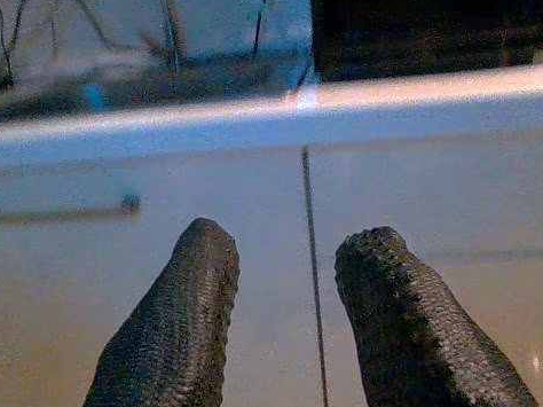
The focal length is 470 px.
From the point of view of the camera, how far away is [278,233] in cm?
46.2

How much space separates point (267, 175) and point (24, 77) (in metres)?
0.787

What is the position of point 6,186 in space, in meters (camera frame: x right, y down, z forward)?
(-0.285, -0.019, 0.485)

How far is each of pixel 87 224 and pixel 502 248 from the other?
0.419m

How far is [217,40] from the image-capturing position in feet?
2.868

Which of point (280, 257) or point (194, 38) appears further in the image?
point (194, 38)

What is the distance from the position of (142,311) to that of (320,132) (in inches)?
14.13

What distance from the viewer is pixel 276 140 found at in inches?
16.56

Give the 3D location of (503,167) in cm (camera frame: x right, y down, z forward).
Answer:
(20.2, -3.1, 40.3)

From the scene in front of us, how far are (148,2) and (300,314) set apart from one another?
2.178 ft

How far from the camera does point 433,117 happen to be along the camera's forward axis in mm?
393

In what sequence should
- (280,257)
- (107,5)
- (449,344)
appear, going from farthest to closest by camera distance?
(107,5)
(280,257)
(449,344)

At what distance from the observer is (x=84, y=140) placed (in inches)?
17.53

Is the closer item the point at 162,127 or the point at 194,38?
the point at 162,127

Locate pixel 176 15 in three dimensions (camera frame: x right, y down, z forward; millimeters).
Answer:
(-177, -354, 860)

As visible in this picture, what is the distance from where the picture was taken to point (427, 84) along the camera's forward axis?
440mm

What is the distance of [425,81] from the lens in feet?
1.481

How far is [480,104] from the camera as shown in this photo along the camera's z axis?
385 millimetres

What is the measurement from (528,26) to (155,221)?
0.428 metres

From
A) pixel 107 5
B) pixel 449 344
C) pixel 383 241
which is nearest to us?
pixel 449 344

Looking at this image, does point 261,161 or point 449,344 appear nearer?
point 449,344

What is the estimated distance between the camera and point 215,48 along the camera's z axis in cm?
88.2

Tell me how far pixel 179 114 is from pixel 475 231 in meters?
0.299
